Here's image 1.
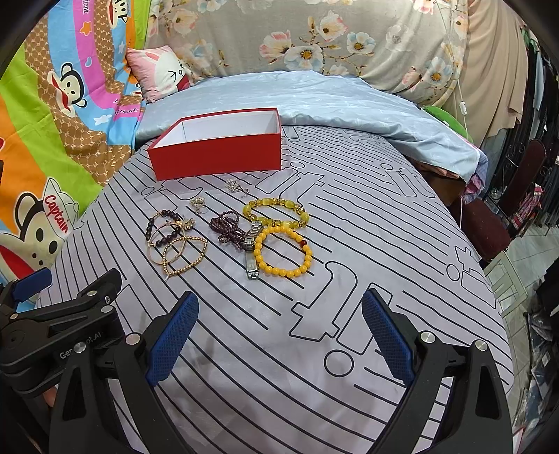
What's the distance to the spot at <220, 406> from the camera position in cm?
12.9 cm
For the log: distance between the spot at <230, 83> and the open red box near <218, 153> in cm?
87.2 cm
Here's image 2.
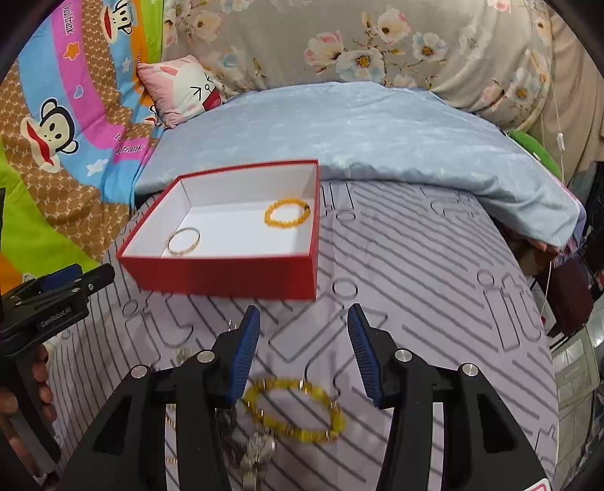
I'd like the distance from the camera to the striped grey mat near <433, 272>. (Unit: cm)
23.7 cm
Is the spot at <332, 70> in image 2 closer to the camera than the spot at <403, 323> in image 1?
No
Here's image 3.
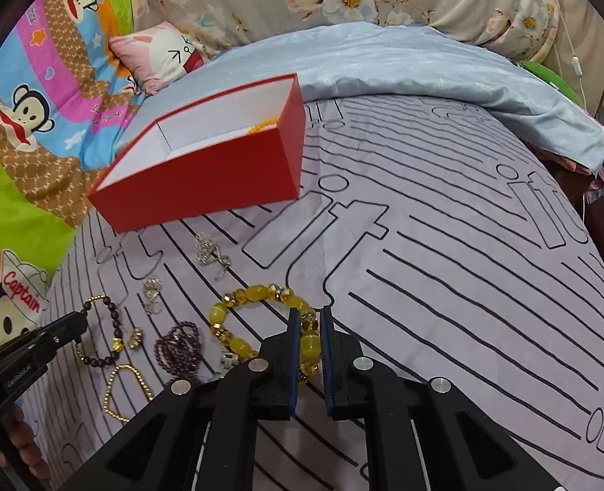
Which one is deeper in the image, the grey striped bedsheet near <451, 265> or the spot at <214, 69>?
The spot at <214, 69>
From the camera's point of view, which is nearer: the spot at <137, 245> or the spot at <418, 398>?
The spot at <418, 398>
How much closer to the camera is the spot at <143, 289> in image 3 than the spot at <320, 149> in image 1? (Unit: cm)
22.4 cm
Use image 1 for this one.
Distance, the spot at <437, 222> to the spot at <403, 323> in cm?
27.8 cm
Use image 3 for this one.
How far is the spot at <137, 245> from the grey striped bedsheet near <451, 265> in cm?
28.1 cm
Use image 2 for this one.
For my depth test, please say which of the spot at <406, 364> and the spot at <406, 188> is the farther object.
The spot at <406, 188>
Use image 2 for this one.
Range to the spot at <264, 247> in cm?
28.9 cm
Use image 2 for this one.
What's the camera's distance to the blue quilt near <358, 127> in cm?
48.8 cm
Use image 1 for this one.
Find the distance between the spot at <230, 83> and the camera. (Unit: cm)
88.6 cm
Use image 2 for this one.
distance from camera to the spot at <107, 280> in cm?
15.3 cm
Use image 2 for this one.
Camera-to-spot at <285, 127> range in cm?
51.7 cm
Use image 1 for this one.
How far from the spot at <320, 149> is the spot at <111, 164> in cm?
54.6 cm
